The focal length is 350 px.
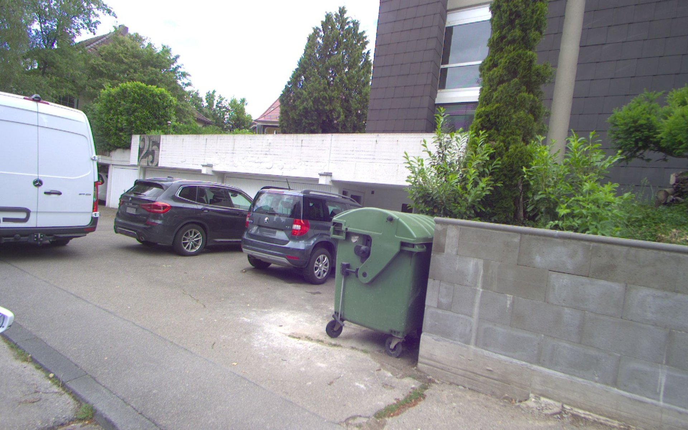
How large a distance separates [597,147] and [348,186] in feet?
26.3

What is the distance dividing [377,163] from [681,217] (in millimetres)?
6467

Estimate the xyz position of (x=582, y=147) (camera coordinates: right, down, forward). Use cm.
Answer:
(263, -83, 394)

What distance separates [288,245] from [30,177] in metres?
4.29

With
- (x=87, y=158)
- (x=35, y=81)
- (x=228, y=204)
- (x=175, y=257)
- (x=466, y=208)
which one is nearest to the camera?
(x=466, y=208)

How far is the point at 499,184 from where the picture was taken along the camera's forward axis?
481 cm

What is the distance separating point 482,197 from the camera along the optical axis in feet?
14.6

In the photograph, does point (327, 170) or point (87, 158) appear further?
point (327, 170)

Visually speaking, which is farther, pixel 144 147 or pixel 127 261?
pixel 144 147

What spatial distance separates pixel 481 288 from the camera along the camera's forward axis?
123 inches

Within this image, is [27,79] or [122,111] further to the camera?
[27,79]

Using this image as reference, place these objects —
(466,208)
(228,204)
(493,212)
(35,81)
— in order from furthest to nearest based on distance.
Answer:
(35,81) → (228,204) → (493,212) → (466,208)

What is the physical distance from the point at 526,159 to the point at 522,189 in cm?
71

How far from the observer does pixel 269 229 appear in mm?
6545

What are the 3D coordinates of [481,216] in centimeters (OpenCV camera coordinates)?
(205, -12, 531)

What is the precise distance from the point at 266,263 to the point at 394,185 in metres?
4.11

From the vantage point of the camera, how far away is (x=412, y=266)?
3.43m

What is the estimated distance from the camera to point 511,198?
189 inches

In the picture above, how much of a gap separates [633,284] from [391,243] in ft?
6.14

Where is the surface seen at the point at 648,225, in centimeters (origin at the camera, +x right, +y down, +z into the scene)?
(374, 2, 437)

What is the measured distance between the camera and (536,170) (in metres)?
4.60

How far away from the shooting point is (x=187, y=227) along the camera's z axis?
304 inches

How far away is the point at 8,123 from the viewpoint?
5.53 m
